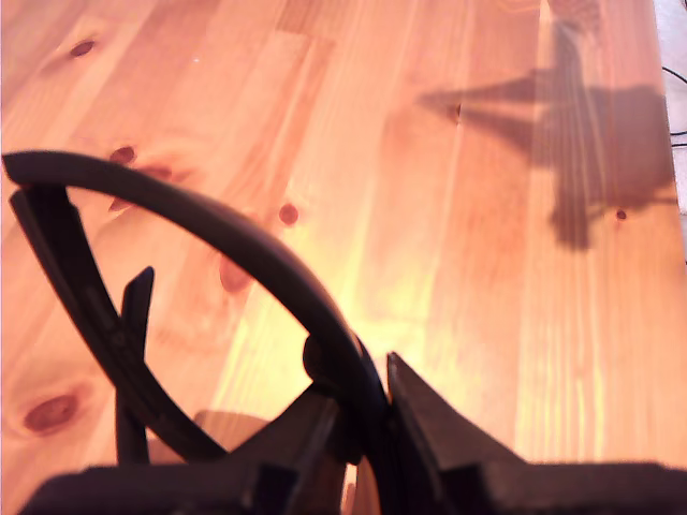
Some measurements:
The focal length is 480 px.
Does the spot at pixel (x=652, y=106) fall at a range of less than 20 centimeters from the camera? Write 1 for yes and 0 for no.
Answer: 0
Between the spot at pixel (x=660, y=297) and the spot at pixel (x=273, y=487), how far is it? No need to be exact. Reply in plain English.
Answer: I'd say 26 centimeters.
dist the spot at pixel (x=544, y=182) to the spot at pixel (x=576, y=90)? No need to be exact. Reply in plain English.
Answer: 8 centimeters or so.
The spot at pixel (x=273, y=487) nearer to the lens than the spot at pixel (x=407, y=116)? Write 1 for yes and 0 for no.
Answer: 1
